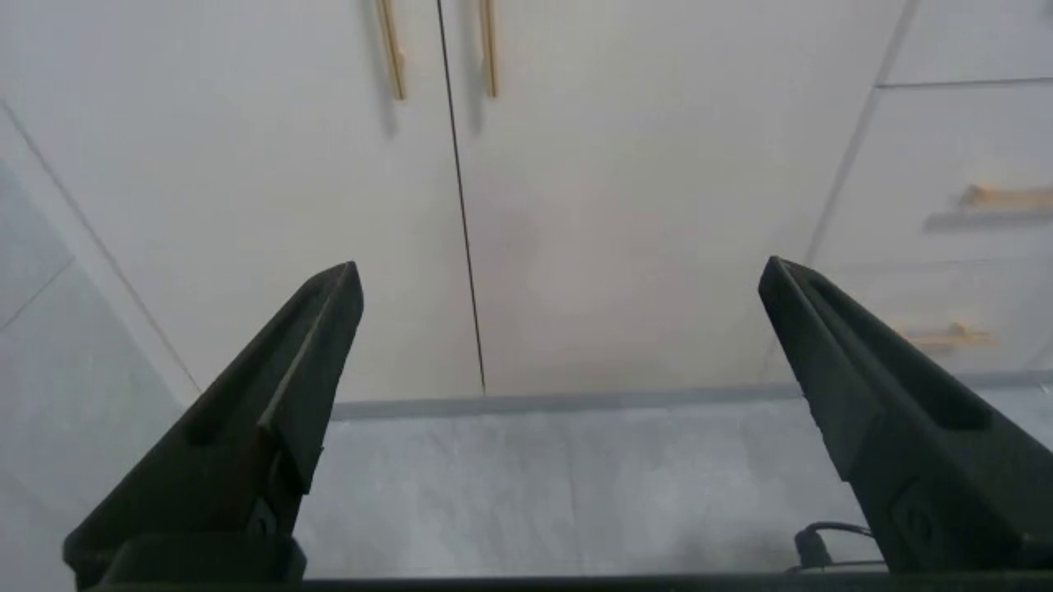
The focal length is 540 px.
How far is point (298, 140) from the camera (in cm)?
49.5
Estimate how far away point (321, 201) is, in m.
0.542
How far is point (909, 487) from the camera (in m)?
0.080
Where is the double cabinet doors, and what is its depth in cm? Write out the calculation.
Location: (445, 181)
Edges: (73, 200), (825, 200)
Span in the image = 825 - 73 = 752 px
Physical span ≈ 78.0 cm
Depth = focal length × physical span / span in the image = 540 × 78.0 / 752 = 56.0 cm
